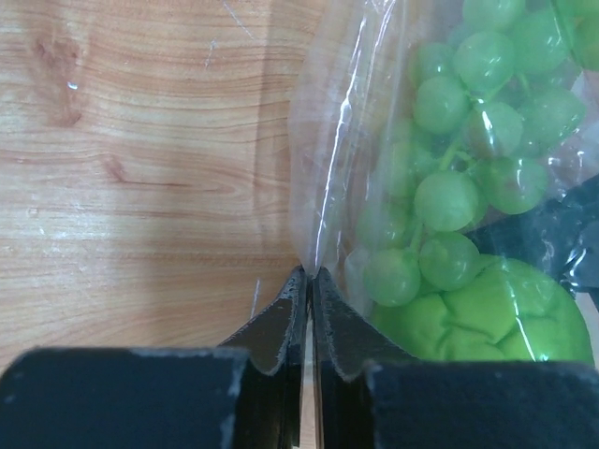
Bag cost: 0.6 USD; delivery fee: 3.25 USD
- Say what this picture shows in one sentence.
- A black gripper pinches the edge of a clear plastic bag holding green grape-like fruit and another bright green item, above a wood-grain surface.
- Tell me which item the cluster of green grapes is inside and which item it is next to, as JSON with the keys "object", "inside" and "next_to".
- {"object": "cluster of green grapes", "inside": "clear plastic bag", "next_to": "larger bright green rounded item"}
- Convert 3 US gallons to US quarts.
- 12 US quarts
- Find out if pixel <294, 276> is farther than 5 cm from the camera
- yes
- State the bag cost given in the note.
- The bag cost is 0.6 USD.
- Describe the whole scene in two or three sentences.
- A wood-grain surface fills the left side of the view, while a transparent plastic bag takes up the right. Inside the bag are a bunch of round green grapes, a larger shiny green item and something dark. Black gripper fingers come in from the bottom and meet at the edge of the bag.
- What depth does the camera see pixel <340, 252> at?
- 14.5 cm
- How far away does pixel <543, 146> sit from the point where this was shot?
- 13.3 cm
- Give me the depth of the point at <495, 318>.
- 12.3 cm
